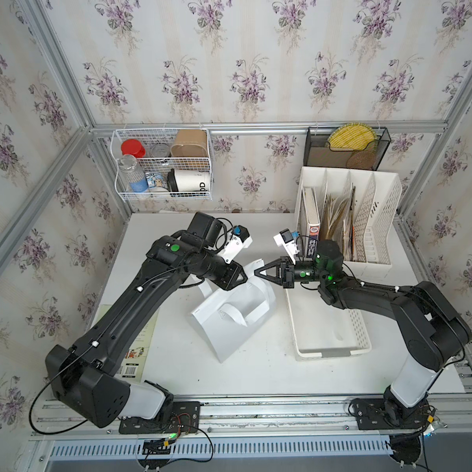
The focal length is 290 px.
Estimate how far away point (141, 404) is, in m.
0.565
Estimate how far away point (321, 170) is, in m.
0.992
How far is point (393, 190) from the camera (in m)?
0.998
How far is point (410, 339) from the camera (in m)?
0.502
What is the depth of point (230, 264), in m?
0.654
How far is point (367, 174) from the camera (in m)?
0.986
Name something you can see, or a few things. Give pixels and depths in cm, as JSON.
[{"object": "purple white spine book", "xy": [310, 204], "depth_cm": 90.8}, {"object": "brown cardboard box", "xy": [190, 142], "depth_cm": 88.9}, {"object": "clear plastic water bottle", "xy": [134, 177], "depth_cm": 92.7}, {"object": "red lidded jar", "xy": [129, 147], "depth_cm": 92.8}, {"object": "white black paper cup", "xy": [187, 180], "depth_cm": 94.1}]
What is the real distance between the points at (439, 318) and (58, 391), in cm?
63.0
